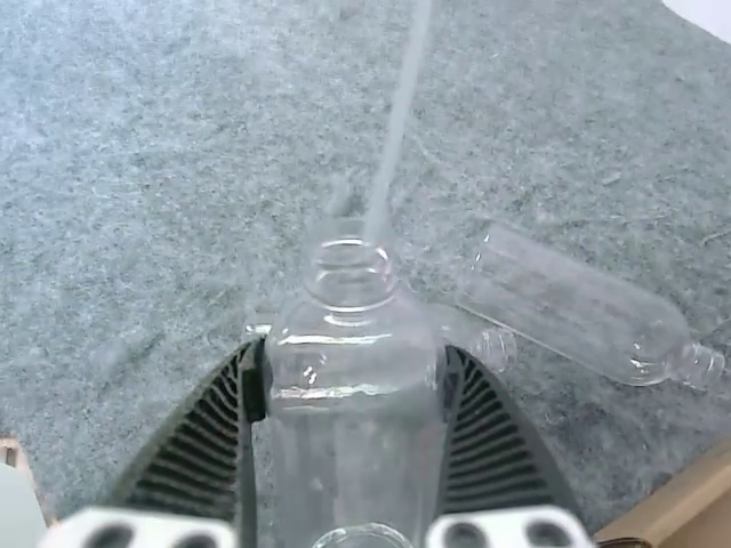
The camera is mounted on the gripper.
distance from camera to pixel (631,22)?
36 cm
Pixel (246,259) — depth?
26 cm
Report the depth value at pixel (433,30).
36 cm
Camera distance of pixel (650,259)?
26 cm
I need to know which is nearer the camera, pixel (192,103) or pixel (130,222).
pixel (130,222)
